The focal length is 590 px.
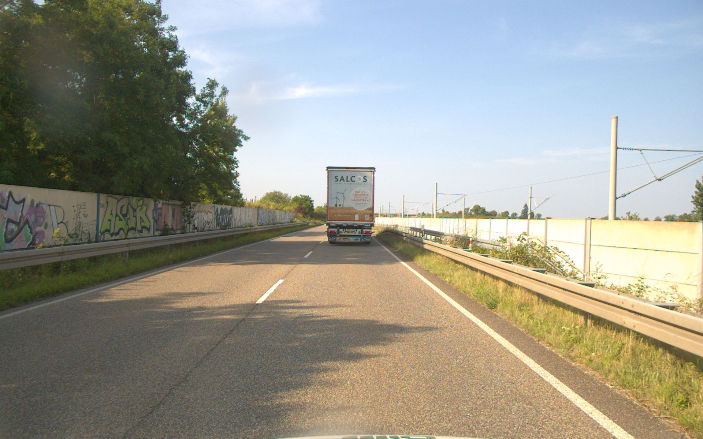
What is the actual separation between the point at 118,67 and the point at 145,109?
66.2 inches

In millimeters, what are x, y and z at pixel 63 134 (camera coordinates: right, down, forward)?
(-9049, -2382, 18201)

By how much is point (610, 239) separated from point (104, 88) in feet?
64.1

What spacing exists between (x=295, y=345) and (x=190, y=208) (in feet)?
82.7

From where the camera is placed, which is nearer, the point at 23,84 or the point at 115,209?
the point at 23,84

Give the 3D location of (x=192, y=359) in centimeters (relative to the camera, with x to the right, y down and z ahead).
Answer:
(-174, 144, 621)

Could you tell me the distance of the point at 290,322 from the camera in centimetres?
854

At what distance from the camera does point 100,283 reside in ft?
42.3

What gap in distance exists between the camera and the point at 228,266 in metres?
17.7

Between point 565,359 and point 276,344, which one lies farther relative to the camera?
point 276,344

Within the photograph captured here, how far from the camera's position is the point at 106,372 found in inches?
223

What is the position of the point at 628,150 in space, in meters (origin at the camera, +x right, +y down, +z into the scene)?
(12.30, -2.82, 26.84)

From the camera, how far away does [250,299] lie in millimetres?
10800

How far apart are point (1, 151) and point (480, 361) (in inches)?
657

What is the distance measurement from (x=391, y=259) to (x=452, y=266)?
5432 millimetres

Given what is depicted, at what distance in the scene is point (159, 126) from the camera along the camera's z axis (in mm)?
23568

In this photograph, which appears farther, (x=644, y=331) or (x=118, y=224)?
(x=118, y=224)

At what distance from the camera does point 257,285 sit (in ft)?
42.3

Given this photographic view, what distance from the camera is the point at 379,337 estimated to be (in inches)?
294

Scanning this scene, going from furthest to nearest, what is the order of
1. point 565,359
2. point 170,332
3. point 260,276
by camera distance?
point 260,276
point 170,332
point 565,359

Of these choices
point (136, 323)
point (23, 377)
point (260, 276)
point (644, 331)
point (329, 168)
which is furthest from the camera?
point (329, 168)

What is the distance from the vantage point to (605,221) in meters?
23.3

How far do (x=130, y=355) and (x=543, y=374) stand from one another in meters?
4.24
